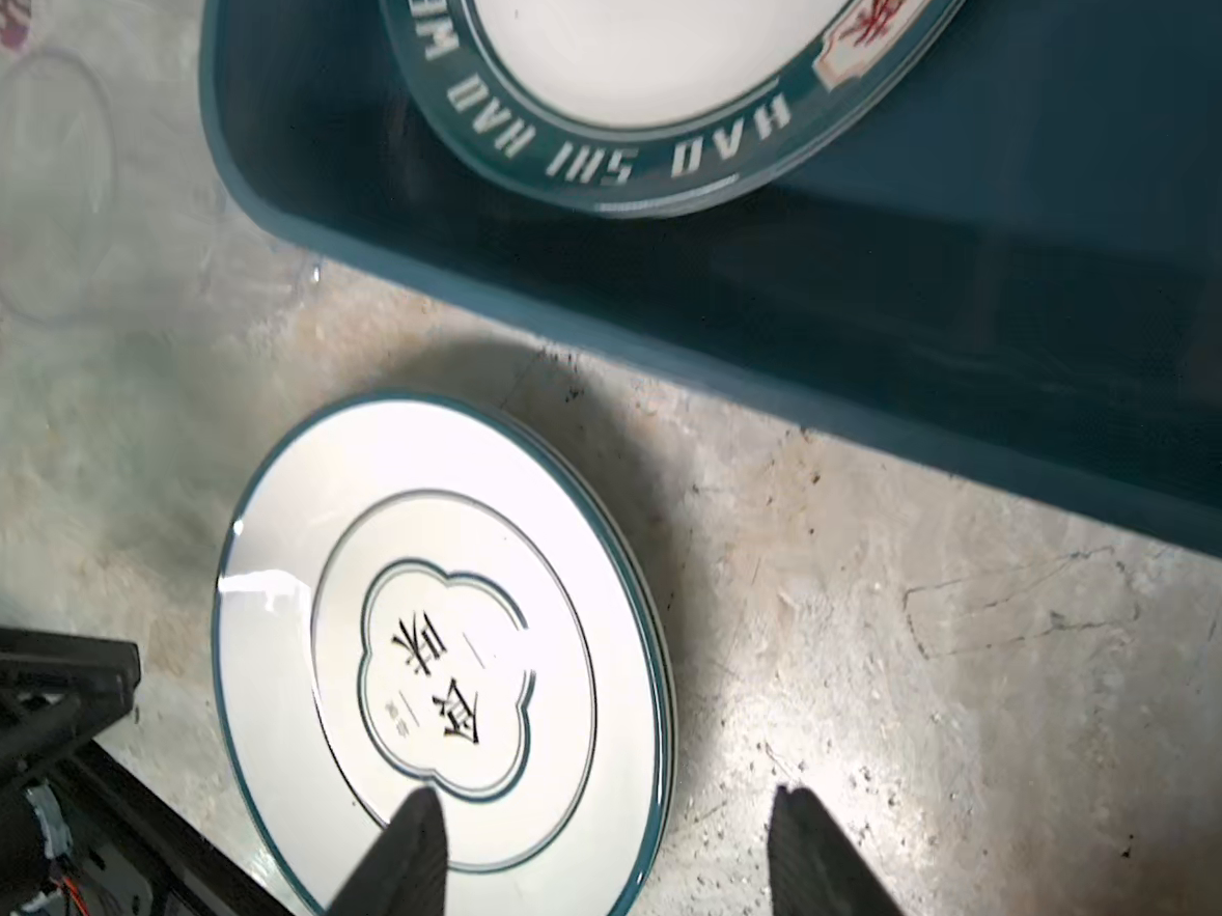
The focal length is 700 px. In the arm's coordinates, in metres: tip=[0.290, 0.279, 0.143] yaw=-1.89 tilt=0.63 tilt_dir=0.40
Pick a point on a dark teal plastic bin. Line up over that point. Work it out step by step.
Dark teal plastic bin: at (1091, 355)
Going straight down, the gripper lands at: (788, 595)
Gap right in the image ≈ 0.077 m
Gap up in the image ≈ 0.067 m
Image right, in the arm's axes = (cos(yaw), sin(yaw)) = (cos(-1.89), sin(-1.89)) = (-0.314, -0.949)
Image up, in the arm's axes = (-sin(yaw), cos(yaw)) = (0.949, -0.314)
Move = gap right × image right + gap up × image up = 0.077 × (-0.314, -0.949) + 0.067 × (0.949, -0.314) = (0.039, -0.094) m
Target = tip + move = (0.290, 0.279) + (0.039, -0.094) = (0.329, 0.185) m
Distance to move = √(0.039² + (-0.094)²) = 0.102 m
Lined up before moving (within 0.02 m)? 0.102 ≥ 0.02, so no
